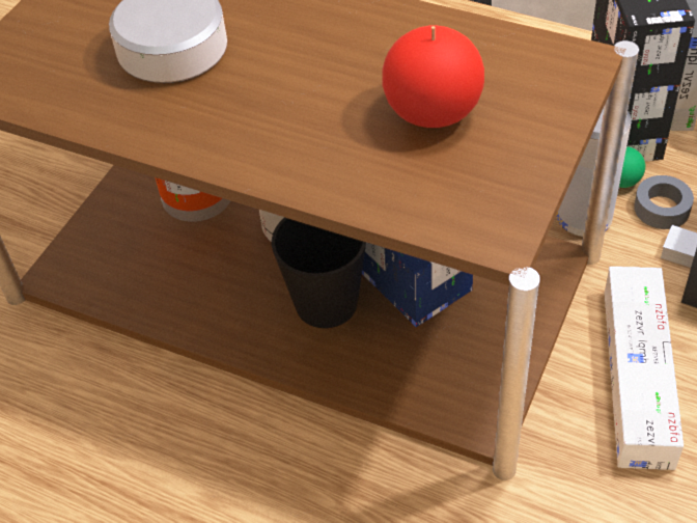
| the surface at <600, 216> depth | 959mm |
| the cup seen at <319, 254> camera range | 976mm |
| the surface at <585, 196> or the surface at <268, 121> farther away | the surface at <585, 196> |
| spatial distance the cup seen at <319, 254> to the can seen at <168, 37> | 253mm |
